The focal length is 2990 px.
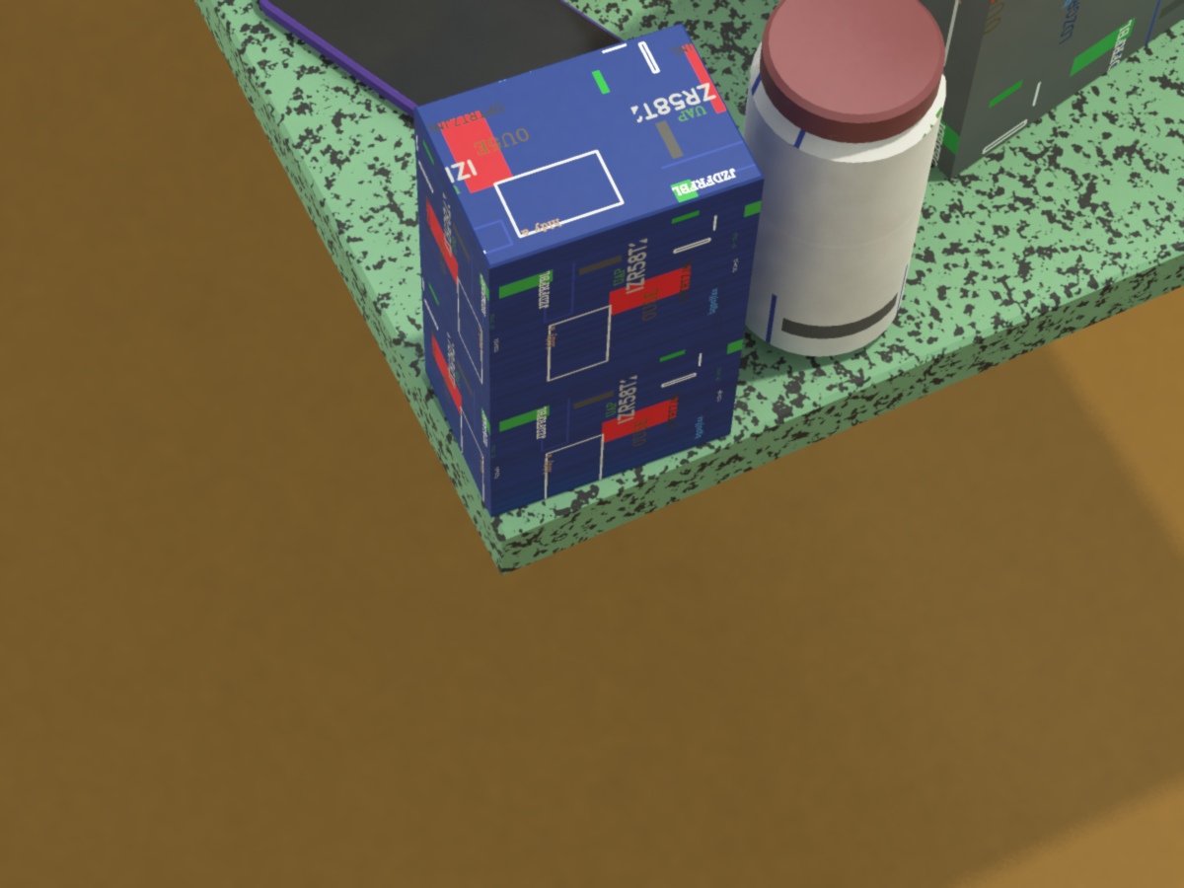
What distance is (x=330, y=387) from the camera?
1977 mm

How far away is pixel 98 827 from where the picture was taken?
1819 millimetres

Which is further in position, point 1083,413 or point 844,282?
point 1083,413

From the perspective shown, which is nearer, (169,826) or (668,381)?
(668,381)

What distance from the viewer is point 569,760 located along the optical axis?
6.065 ft

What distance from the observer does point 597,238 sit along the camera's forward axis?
0.909 m

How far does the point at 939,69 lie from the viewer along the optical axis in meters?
0.958

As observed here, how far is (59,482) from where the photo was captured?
76.22 inches

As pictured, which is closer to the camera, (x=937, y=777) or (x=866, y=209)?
(x=866, y=209)

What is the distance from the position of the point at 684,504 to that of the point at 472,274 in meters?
1.022

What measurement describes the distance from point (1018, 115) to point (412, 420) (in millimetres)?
904

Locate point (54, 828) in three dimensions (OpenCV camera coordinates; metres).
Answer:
(-0.327, 0.234, 1.818)

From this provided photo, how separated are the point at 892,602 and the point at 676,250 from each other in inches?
39.44

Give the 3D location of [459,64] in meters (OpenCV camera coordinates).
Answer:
(-0.050, -0.143, 1.124)

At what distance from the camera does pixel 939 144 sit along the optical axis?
3.622 feet

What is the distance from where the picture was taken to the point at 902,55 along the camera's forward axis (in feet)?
3.146

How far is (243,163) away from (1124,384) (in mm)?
620
